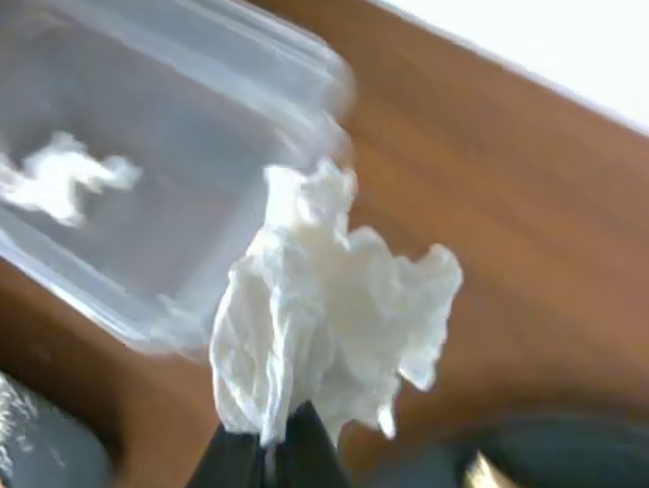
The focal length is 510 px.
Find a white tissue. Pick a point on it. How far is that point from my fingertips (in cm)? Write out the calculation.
Where the fingertips would meet: at (273, 406), depth ≈ 9.5 cm
White tissue: at (36, 187), depth ≈ 38.2 cm
Ahead = object depth - fingertip depth = 38.2 - 9.5 = 28.7 cm
Right of the fingertips ≈ -18.1 cm
Down from the fingertips ≈ -6.3 cm
Distance = √(ahead² + right² + down²) = √(28.7² + (-18.1)² + (-6.3)²) = 34.5 cm
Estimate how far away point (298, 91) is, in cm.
38.3
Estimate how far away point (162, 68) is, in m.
0.404
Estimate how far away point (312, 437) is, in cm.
7.0
